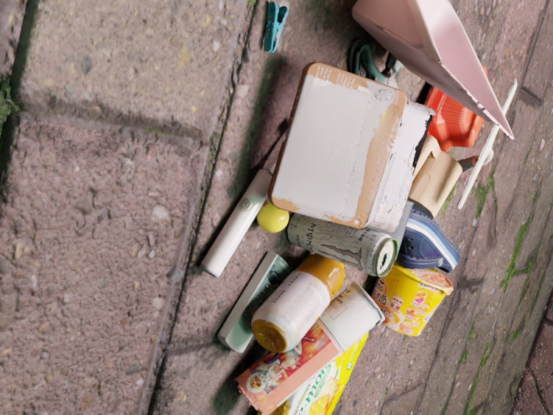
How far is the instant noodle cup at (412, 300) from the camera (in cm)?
121.9
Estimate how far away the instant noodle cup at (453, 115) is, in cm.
120.6
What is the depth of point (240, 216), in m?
0.804
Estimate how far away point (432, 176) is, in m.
1.137
